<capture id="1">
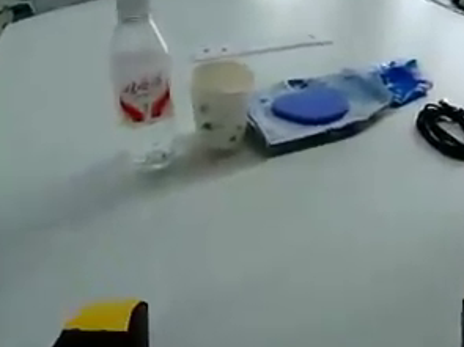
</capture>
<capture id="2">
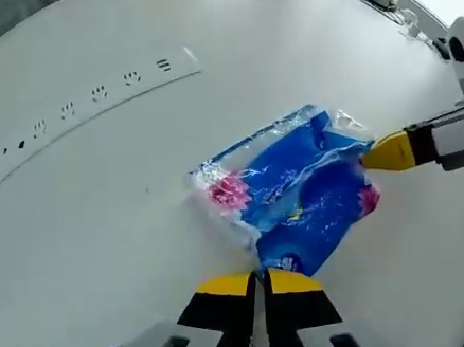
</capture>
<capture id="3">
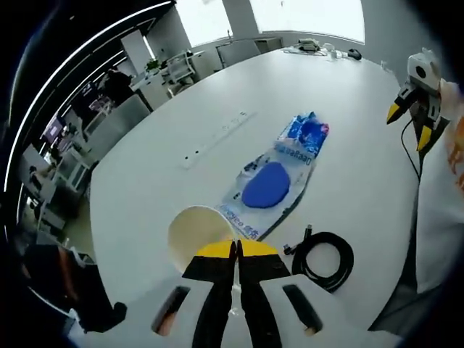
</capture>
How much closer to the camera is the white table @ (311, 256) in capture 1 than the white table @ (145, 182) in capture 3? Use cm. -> 14.3 cm
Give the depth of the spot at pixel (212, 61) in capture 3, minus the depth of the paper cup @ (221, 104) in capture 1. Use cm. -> 241.3 cm
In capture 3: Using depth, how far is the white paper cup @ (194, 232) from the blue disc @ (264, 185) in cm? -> 18.7 cm
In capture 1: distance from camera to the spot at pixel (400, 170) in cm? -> 34.4 cm
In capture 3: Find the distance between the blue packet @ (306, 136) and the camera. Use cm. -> 34.8 cm
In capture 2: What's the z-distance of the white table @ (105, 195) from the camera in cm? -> 16.5 cm
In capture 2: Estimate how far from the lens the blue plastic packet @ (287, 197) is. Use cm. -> 14.1 cm
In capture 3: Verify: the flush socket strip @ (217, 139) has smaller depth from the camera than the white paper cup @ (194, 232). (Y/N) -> N
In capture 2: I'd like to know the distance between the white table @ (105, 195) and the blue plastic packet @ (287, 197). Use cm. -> 14.5 cm
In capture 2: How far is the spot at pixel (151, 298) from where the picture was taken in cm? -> 13.7 cm
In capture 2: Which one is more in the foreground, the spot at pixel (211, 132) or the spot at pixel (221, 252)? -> the spot at pixel (221, 252)
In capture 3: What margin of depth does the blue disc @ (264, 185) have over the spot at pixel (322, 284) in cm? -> 13.0 cm
